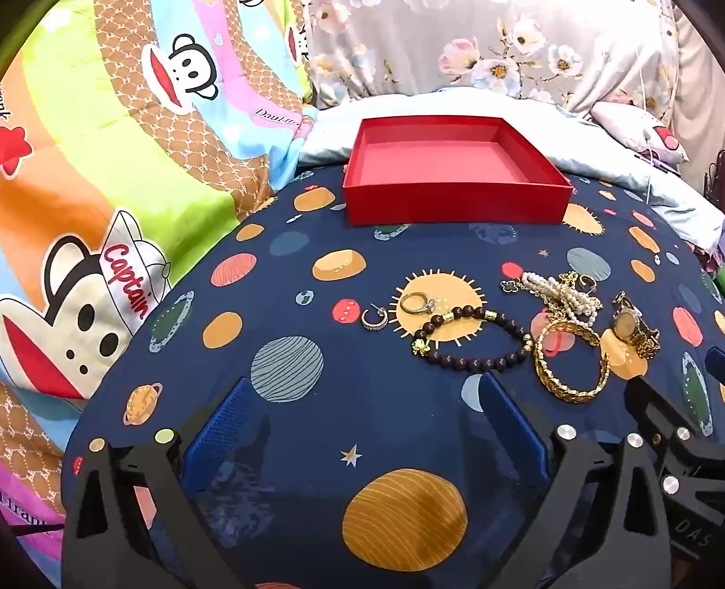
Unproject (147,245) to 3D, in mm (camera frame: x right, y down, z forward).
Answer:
(-220, -49, 224)

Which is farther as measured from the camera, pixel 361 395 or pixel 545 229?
pixel 545 229

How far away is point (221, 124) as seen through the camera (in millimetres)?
422

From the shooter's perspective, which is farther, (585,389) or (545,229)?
(545,229)

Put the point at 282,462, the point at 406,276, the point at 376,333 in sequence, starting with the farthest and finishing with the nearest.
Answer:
the point at 406,276 → the point at 376,333 → the point at 282,462

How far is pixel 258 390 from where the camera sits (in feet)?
0.509

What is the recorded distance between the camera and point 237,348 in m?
0.181

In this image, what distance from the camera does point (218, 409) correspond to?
84 millimetres

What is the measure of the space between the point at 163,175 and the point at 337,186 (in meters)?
0.244

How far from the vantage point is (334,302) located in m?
0.205

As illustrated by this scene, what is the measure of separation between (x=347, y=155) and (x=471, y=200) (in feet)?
0.949

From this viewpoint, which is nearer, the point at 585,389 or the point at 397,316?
the point at 585,389

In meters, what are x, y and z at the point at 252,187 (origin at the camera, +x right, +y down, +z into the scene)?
(-0.168, -0.161, 0.384)

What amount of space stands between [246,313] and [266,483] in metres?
0.131

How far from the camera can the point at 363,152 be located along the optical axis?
0.386 m

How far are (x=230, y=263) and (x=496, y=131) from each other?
1.484 ft

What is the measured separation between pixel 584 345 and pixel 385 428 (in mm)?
143

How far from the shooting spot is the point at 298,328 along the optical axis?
0.190 meters

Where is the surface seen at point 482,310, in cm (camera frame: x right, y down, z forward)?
(8.0, 1.0, 17.6)

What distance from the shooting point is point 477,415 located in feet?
0.424

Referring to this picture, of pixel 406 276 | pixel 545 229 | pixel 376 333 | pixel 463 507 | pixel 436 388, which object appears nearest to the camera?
pixel 463 507

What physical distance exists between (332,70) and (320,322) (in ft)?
4.060

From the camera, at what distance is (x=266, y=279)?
0.776 ft
